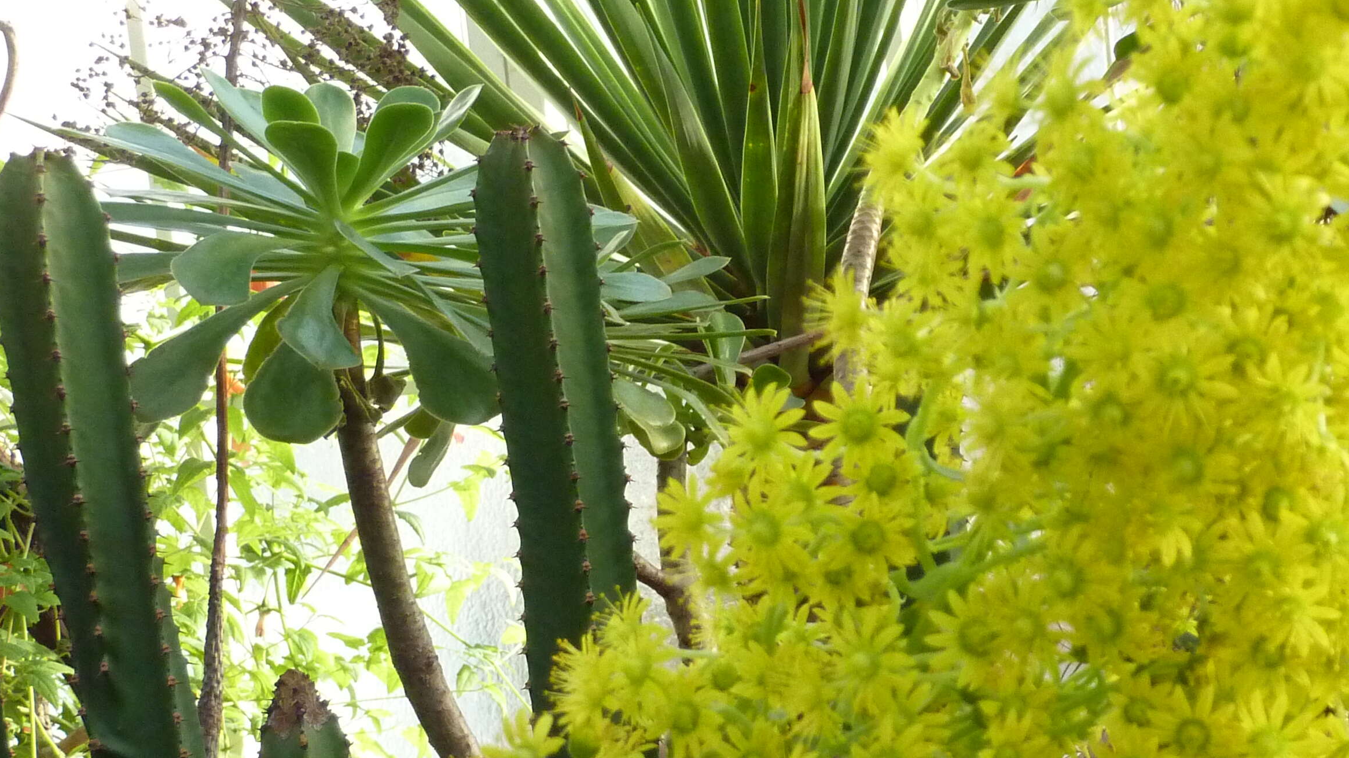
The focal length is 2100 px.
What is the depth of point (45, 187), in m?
0.921
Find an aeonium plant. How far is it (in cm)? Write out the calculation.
Position in the image: (355, 266)
Edge pixels: (70, 133), (703, 387)
Span in pixels = √((703 − 70)² + (387 − 133)²) = 682 px
True span ≈ 36.5 cm
Depth = focal length × true span / span in pixels = 2100 × 36.5 / 682 = 112.4 cm
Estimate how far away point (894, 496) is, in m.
0.584
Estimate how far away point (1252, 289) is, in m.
0.546
